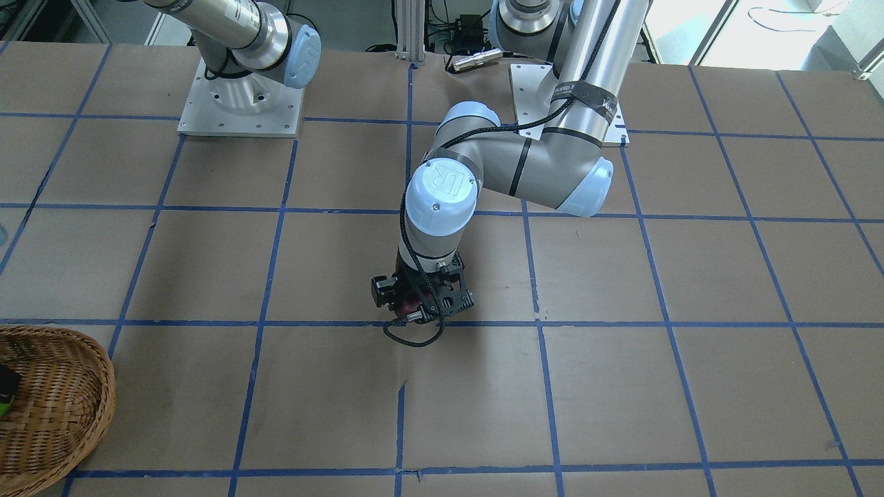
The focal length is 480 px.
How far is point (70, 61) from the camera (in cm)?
114.6
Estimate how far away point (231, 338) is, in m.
0.827
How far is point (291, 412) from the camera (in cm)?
77.0
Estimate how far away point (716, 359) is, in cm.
84.8
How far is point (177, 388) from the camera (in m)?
0.777
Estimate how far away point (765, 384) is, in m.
0.832
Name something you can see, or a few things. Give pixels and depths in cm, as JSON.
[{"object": "aluminium frame post", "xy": [411, 14], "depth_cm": 108.9}]
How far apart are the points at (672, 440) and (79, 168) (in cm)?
123.3
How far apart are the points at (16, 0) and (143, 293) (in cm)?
244.5
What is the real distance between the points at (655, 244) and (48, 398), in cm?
108.1
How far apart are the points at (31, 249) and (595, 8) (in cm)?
103.7
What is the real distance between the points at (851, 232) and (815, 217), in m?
0.073
